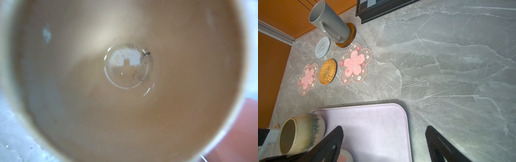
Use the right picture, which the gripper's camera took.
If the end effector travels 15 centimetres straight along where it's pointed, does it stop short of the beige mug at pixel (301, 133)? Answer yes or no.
no
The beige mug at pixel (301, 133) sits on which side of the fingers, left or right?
left
